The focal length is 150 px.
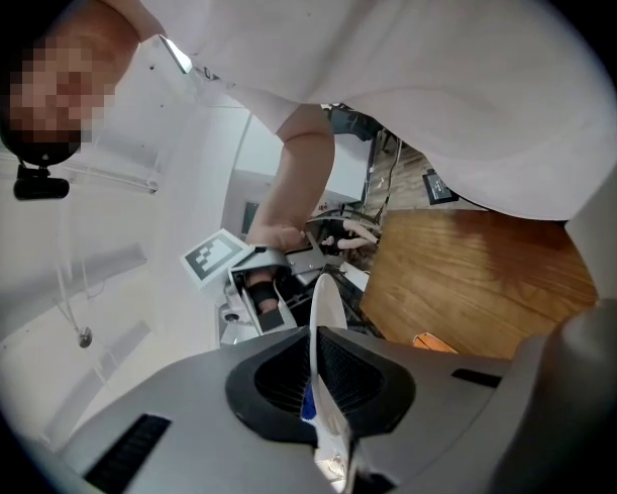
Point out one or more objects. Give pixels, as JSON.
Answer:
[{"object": "plate", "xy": [328, 301]}]

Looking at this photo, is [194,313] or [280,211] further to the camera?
[194,313]

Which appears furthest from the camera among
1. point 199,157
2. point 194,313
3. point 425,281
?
point 194,313

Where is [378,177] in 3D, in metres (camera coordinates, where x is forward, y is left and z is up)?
(2.257, -1.131, 1.151)

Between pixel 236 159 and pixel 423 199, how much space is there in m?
2.522

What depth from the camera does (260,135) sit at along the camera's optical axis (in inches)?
79.81

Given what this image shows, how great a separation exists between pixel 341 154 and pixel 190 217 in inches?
104.20

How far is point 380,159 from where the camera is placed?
7.461 ft

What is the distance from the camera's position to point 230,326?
3.808 metres

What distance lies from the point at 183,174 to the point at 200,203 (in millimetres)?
584

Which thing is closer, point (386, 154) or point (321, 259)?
point (321, 259)

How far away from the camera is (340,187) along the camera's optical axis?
2421 millimetres

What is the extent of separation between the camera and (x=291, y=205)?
22.2 centimetres

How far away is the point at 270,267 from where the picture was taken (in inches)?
5.86

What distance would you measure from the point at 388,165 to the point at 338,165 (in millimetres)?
797

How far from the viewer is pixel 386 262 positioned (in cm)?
72.3

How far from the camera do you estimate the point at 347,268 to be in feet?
8.031

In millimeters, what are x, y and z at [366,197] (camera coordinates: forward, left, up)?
(2502, -995, 868)
